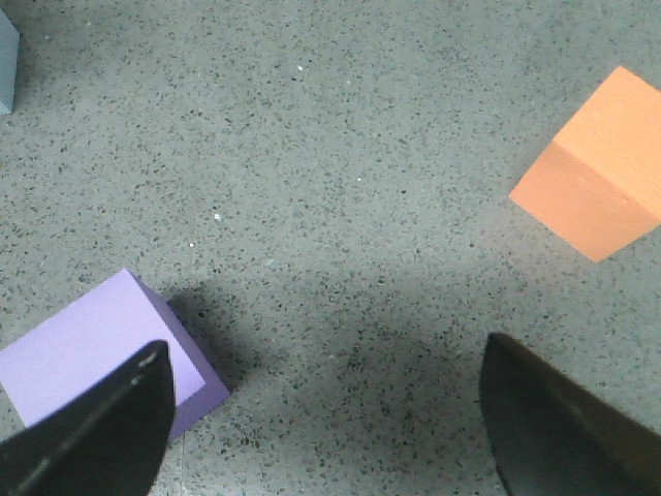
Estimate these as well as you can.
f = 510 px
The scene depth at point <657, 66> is 33cm.
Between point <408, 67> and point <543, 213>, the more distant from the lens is point <408, 67>.
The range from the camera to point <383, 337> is 26cm.
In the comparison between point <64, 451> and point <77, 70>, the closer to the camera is point <64, 451>.
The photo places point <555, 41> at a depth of 34cm.
